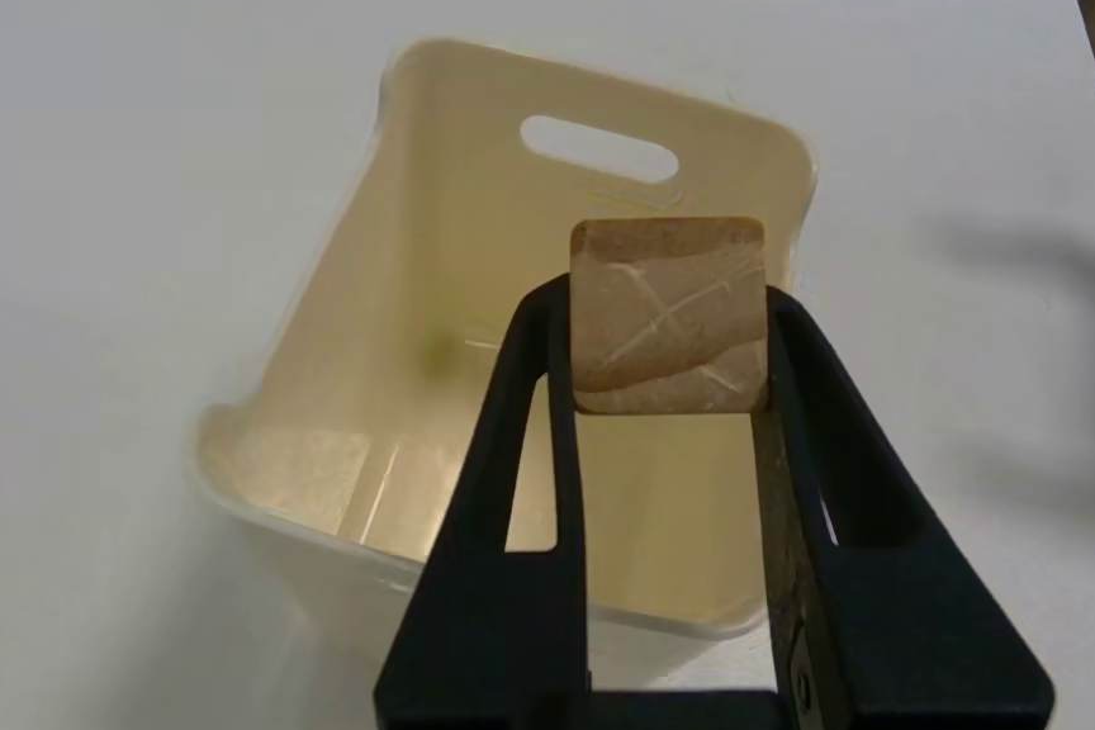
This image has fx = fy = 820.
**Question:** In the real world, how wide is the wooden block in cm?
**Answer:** ~2.6 cm

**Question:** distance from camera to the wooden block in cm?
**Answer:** ~10.9 cm

